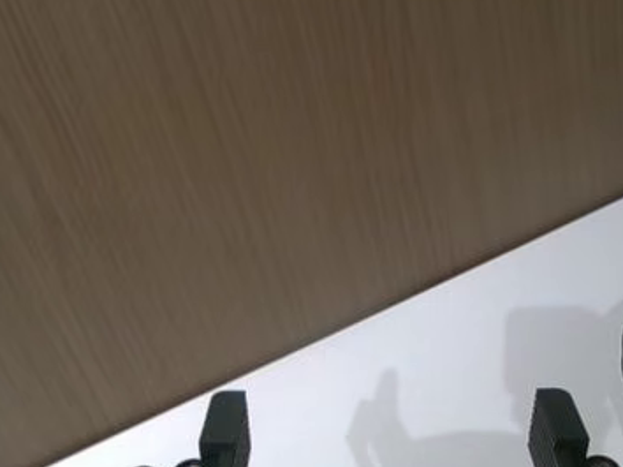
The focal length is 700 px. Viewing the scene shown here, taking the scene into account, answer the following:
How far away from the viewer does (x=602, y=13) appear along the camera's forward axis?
415 mm

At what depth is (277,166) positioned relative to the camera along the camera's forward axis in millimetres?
372

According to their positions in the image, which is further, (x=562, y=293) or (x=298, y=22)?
(x=562, y=293)

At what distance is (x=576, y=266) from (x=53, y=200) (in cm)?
29.3

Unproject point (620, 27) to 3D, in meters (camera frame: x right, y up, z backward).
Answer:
(0.193, 0.129, -0.424)

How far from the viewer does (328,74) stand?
1.196 ft

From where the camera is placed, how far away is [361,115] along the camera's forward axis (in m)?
0.380

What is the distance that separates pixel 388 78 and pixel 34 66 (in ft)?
0.572

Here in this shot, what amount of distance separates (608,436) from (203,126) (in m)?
0.239

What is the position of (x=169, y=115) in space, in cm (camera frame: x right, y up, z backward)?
(-6.7, 5.6, -34.2)

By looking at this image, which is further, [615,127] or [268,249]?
[615,127]

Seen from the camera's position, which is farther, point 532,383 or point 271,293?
point 271,293

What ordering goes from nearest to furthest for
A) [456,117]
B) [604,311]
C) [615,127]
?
[604,311]
[456,117]
[615,127]

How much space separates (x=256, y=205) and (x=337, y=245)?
5.7cm

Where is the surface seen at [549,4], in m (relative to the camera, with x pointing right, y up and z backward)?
(0.139, 0.133, -0.399)

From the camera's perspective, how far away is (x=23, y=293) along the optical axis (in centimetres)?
34.5

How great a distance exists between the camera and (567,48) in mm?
416

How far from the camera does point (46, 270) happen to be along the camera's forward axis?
0.345 meters

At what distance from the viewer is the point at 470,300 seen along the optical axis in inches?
16.00

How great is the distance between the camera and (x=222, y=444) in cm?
16.0

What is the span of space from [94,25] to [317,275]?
0.177 meters

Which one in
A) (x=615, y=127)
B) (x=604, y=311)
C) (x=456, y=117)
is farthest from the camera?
(x=615, y=127)

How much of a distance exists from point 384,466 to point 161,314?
145 millimetres
